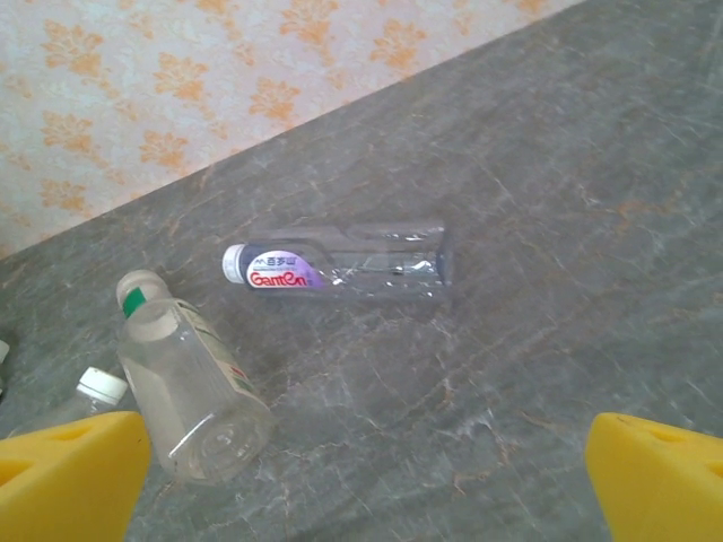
1. Which has fewer pixel columns between it and the image's left edge: the purple-labelled bottle at <402, 259> or the white cap at <98, 384>?
the white cap
2. If paint floods the photo upward from the bottom, does the purple-labelled bottle at <402, 259> stay clear of it longer than the white cap at <98, 384>?
yes
3. If I want to set a napkin beside the purple-labelled bottle at <402, 259> on the side away from the white cap at <98, 384>, which side of the purple-labelled bottle at <402, 259> is that in the image, right or left?
right
4. If y coordinates were measured upward from the bottom edge of the photo, which of the white cap at <98, 384> or the purple-labelled bottle at <402, 259> would have the larger y?
the purple-labelled bottle
